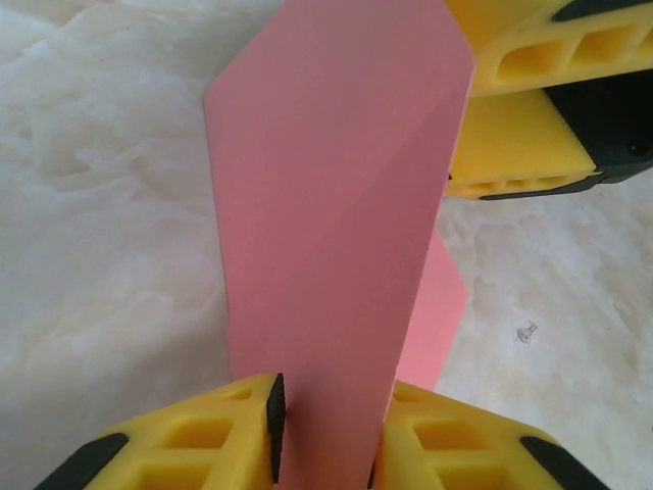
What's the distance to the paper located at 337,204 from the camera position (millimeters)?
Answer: 90 mm.
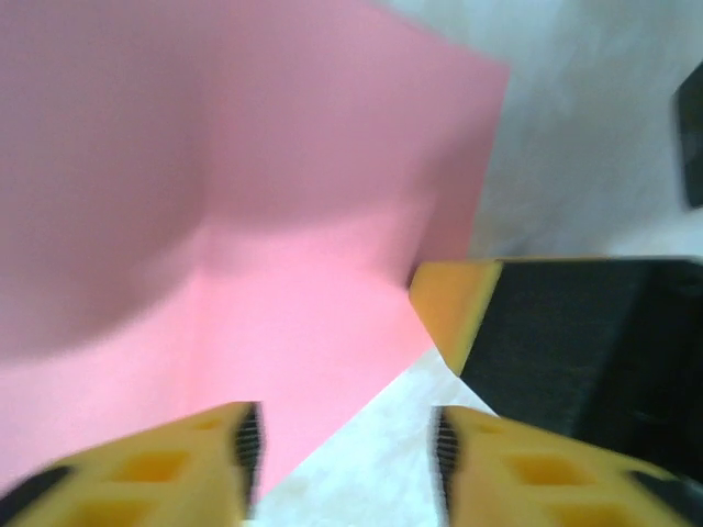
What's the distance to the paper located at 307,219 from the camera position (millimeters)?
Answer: 137 mm.
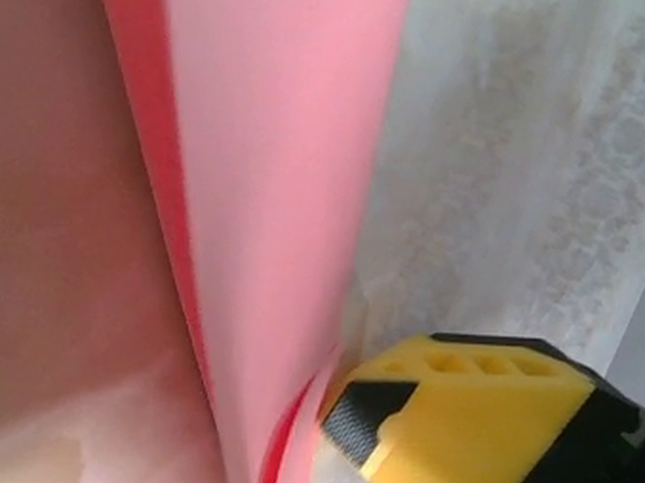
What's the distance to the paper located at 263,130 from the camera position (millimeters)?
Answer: 110 mm.
